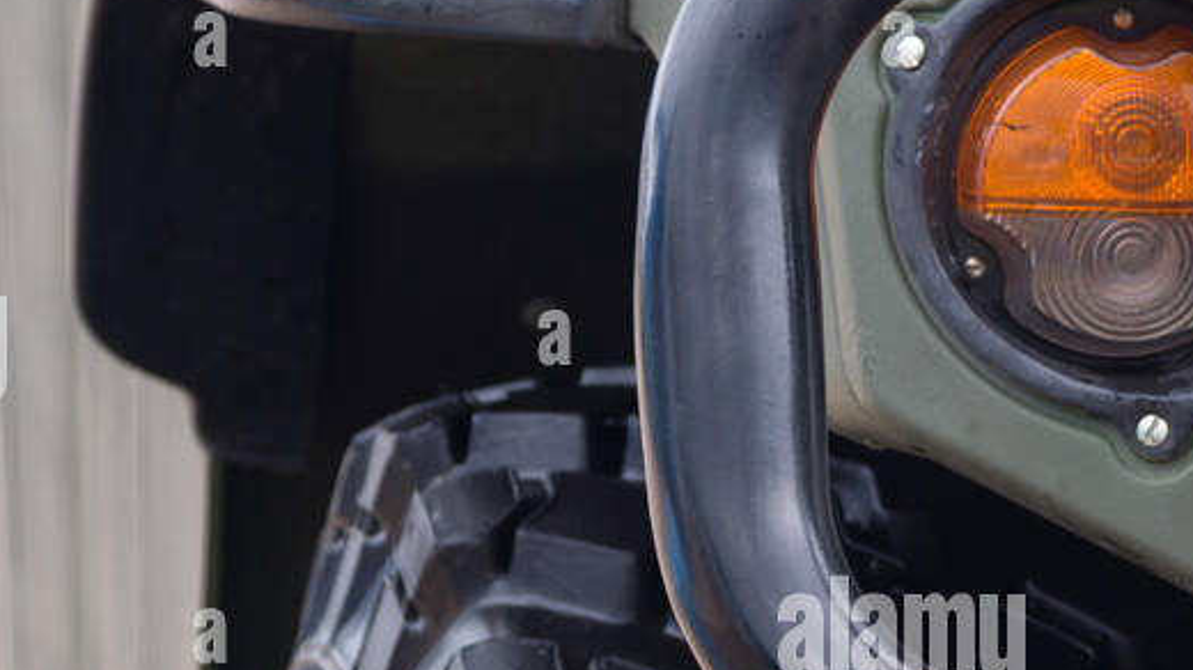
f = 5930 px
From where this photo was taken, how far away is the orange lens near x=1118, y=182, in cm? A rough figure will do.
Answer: 171
